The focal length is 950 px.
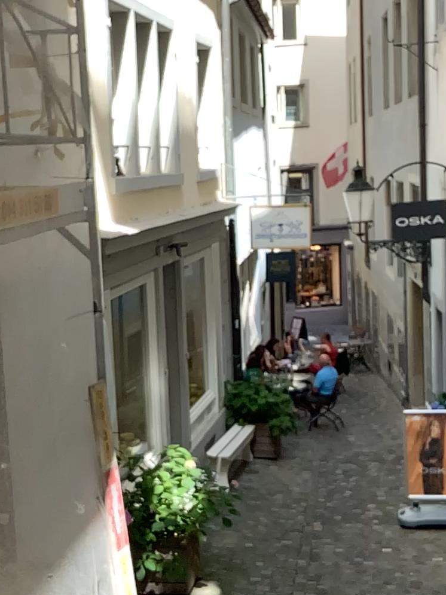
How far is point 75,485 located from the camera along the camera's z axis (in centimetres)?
410

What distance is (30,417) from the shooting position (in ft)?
12.6

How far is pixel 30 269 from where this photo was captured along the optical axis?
12.8 ft

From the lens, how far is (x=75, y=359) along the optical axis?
418cm

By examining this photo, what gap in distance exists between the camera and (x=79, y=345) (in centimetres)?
424
